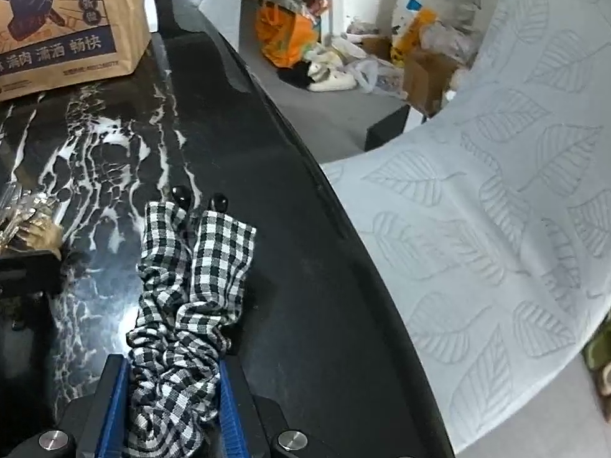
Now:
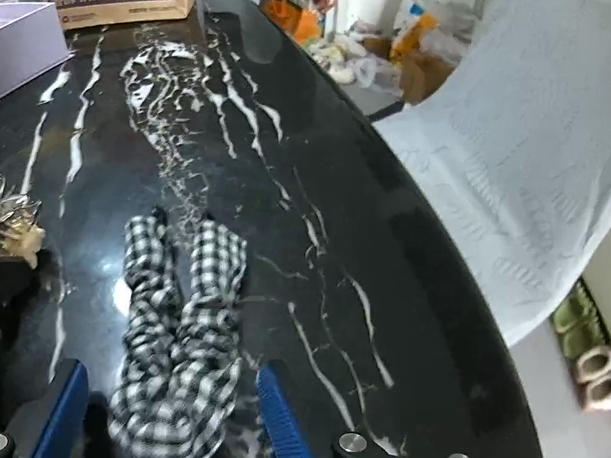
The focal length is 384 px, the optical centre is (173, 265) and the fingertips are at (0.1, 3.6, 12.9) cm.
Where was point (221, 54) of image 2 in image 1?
[163, 134]
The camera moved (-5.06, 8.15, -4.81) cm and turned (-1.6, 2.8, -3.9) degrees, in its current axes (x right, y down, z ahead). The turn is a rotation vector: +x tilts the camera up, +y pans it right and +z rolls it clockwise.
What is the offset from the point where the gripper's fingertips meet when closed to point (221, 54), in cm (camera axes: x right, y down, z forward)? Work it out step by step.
In image 1: (163, 134)
Lens distortion: too large to triangulate
Depth ~ 27.4 cm
Right of the camera ~ 3.9 cm
Down from the camera ~ -17.0 cm
From the fingertips = (right, down, depth) - fingertips = (3.9, -17.0, 27.4) - (0.1, 3.6, 12.9) = (3.8, -20.6, 14.5) cm
Is that point where the fingertips would close? no
